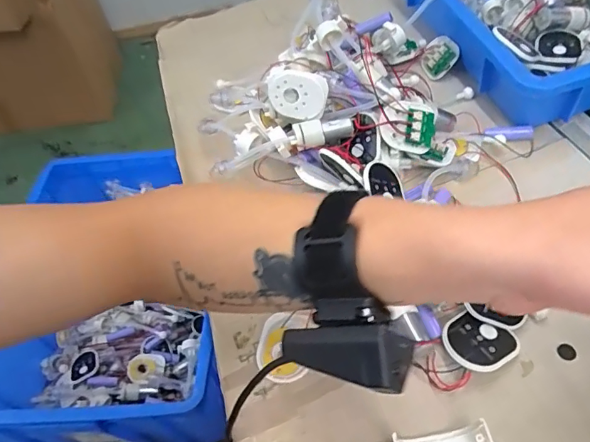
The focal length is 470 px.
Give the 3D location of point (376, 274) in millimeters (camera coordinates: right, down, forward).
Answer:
(39, 26, 225)

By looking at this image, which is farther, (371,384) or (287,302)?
(287,302)

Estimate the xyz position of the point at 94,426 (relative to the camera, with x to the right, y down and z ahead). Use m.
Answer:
(-0.279, 0.287, 0.686)

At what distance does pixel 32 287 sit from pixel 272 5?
0.698 m

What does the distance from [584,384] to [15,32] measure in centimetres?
217.8

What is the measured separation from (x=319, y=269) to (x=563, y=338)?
240 mm

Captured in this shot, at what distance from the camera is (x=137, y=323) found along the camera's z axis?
90.0cm

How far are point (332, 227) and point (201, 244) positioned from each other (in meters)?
0.086

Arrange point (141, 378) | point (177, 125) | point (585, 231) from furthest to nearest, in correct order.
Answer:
point (141, 378)
point (177, 125)
point (585, 231)

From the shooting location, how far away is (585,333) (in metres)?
0.354

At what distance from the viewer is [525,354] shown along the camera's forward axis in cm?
35.5

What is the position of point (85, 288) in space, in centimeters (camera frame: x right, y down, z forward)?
(-11.8, 3.8, 27.5)

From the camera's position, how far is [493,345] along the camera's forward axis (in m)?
0.351

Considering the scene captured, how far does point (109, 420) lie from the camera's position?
0.685 metres

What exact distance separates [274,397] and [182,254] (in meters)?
0.155

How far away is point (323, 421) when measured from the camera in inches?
13.80

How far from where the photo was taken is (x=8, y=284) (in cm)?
24.4

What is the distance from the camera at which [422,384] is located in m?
0.353

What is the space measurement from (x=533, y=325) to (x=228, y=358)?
249mm

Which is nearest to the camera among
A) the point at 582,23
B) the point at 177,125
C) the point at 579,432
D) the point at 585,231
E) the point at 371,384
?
the point at 585,231

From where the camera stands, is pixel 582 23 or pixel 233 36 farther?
pixel 233 36

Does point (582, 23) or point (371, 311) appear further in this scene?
point (582, 23)

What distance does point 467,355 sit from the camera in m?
0.341
